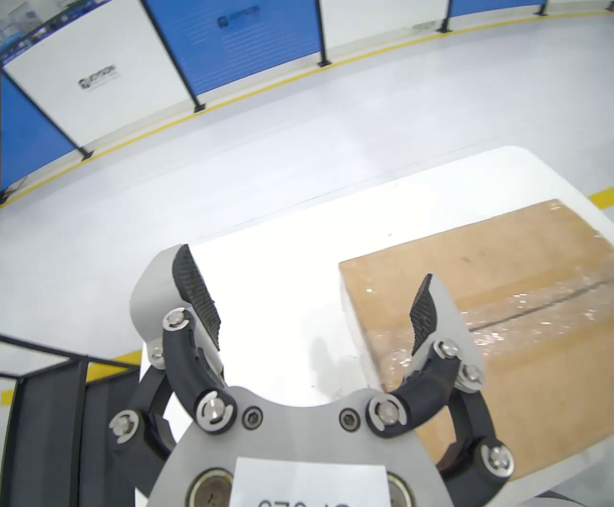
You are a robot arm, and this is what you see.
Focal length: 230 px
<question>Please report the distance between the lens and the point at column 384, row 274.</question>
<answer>It's about 27.4 cm away.</answer>
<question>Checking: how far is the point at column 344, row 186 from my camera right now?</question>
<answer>That's 144.6 cm.</answer>
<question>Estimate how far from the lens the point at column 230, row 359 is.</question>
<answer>Maybe 41.9 cm.</answer>
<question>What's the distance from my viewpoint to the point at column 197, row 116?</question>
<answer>It's 237.3 cm away.</answer>
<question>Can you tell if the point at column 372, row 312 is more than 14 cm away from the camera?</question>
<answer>yes</answer>
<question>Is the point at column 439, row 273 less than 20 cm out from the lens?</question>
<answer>no</answer>
